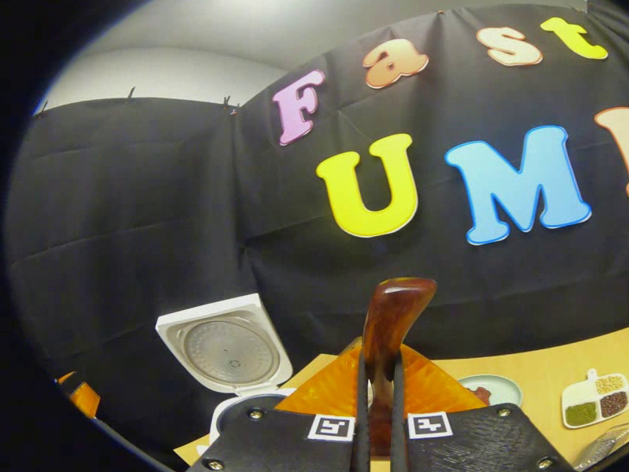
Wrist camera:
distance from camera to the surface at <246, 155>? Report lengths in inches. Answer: 42.7
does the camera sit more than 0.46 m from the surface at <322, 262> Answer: yes
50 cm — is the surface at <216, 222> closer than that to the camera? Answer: no
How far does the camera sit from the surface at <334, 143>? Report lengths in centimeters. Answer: 80.8
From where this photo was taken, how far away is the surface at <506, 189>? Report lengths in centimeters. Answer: 48.4
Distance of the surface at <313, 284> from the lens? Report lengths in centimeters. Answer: 92.3
